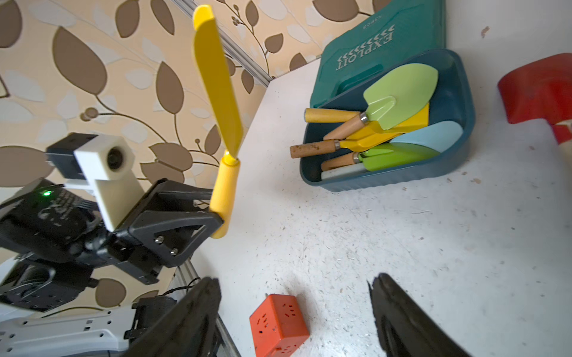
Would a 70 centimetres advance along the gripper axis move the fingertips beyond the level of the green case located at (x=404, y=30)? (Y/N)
Y
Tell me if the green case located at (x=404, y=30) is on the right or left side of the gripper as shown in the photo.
right
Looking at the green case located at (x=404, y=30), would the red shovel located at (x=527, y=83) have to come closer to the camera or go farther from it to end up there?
farther
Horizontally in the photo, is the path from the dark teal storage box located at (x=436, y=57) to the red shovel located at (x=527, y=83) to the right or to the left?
right
